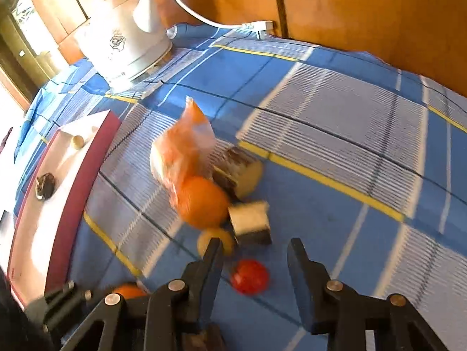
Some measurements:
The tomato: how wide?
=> 2.7 centimetres
